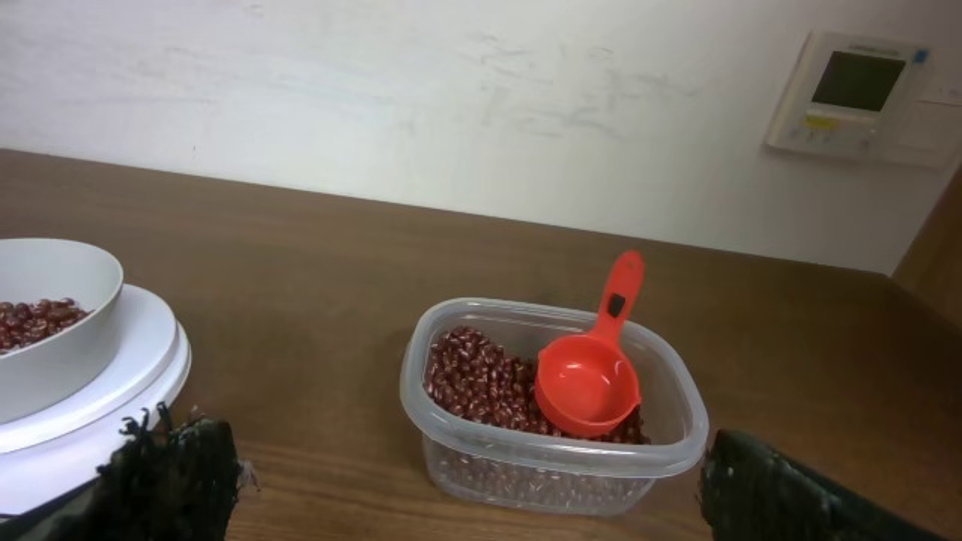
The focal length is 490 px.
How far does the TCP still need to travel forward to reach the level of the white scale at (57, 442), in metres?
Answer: 0.109 m
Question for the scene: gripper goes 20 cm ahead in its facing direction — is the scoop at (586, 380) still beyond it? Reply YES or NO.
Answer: NO
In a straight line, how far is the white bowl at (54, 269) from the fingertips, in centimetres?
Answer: 32.4 cm
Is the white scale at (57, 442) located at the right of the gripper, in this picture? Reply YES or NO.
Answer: NO
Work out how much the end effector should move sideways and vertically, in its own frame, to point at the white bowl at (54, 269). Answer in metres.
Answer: 0.256 m left / 0.050 m down
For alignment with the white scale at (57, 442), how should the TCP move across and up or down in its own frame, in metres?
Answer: 0.208 m left / 0.106 m down
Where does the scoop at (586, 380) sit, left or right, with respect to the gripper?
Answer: Right
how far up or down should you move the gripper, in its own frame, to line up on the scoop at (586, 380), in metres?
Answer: 0.113 m down
